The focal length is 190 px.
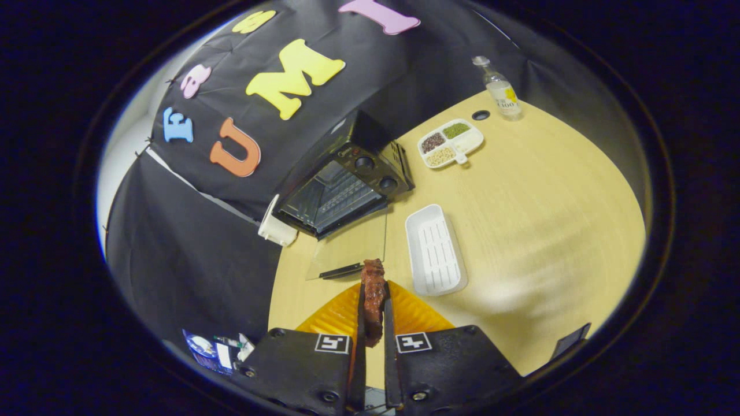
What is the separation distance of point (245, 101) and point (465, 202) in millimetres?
897

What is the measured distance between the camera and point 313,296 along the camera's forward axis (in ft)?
1.45

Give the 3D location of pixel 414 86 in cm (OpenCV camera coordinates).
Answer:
(14.1, -51.0, 50.7)

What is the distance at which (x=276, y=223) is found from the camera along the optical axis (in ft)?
2.31

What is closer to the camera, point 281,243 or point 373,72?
point 373,72

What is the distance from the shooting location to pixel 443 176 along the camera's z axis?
1.288ft

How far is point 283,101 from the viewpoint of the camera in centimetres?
53.6

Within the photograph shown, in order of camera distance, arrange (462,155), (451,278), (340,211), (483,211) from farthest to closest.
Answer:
(340,211), (462,155), (483,211), (451,278)

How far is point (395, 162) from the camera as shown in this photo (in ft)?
1.30

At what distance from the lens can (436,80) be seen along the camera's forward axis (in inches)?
18.84

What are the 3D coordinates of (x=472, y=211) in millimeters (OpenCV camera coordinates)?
(168, 2, 293)

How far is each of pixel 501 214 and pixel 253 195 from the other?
40.71 inches

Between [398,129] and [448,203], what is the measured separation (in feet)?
1.50

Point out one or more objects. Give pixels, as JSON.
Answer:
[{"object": "bottle", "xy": [499, 88]}, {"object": "wooden table", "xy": [537, 219]}]

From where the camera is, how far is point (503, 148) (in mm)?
305

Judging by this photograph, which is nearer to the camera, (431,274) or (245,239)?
(431,274)

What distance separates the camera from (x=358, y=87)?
516 millimetres

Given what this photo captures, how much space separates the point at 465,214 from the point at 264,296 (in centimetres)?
95.4
